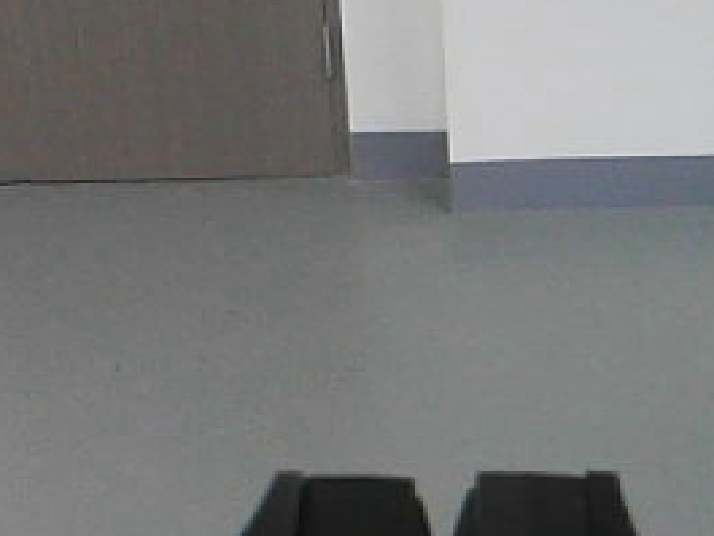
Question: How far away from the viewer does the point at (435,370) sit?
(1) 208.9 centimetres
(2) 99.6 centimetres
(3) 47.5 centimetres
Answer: 1

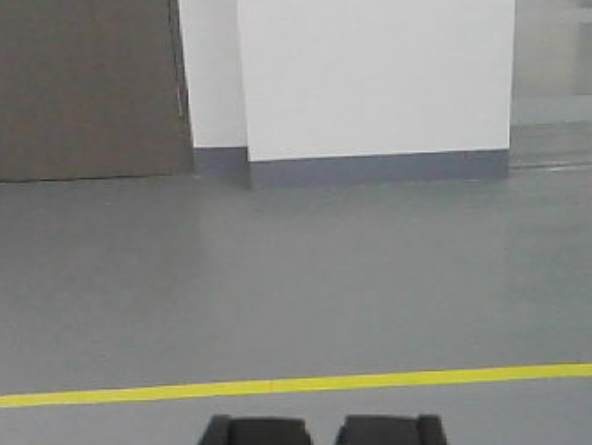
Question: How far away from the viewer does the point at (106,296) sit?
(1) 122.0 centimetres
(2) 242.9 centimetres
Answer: 2

